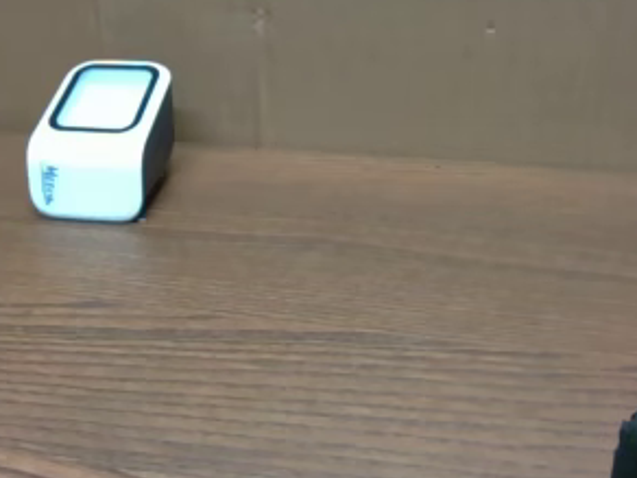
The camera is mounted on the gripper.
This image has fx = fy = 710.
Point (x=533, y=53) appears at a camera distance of 0.568 meters.
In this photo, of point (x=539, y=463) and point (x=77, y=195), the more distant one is point (x=77, y=195).
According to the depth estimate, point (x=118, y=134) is 0.507 meters from the camera.
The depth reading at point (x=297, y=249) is 0.489 meters.
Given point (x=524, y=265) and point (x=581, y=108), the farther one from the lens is point (x=581, y=108).
